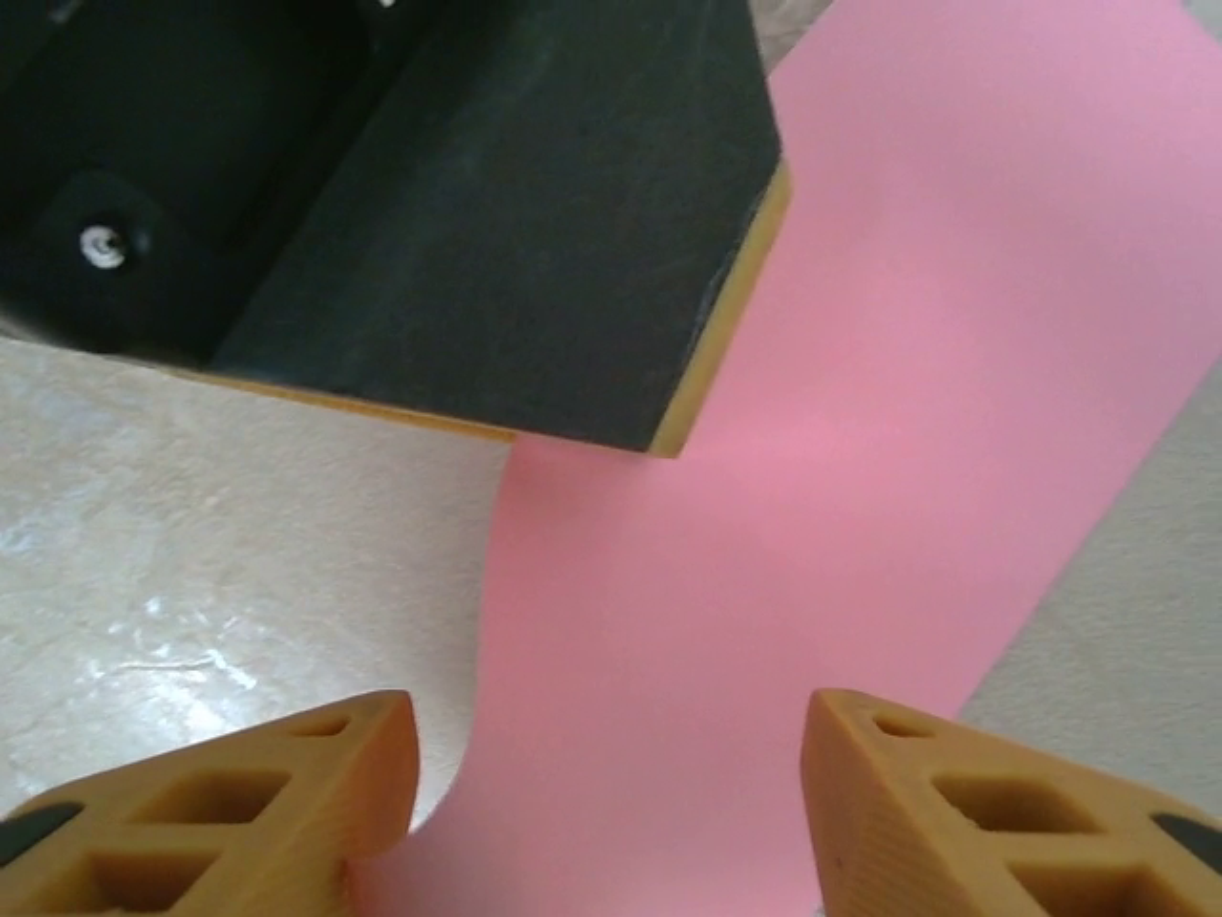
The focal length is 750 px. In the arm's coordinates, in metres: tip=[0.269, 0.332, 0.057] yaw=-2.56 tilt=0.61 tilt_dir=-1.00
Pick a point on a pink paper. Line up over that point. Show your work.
Pink paper: pixel (982, 323)
Where the gripper would land: (611, 675)
Offset right in the picture ≈ 0.070 m
Offset up in the picture ≈ 0.065 m
Picture right, in the arm's axes = (cos(yaw), sin(yaw)) = (cos(-2.56), sin(-2.56)) = (-0.836, -0.549)
Picture up, in the arm's axes = (-sin(yaw), cos(yaw)) = (0.549, -0.836)
Move = offset right × picture right + offset up × picture up = 0.070 × (-0.836, -0.549) + 0.065 × (0.549, -0.836) = (-0.023, -0.093) m
Goal = tip + move = (0.269, 0.332) + (-0.023, -0.093) = (0.246, 0.239) m
Length of the move = √((-0.023)² + (-0.093)²) = 0.096 m
Lined up already (within 0.02 m)? 0.096 ≥ 0.02, so no
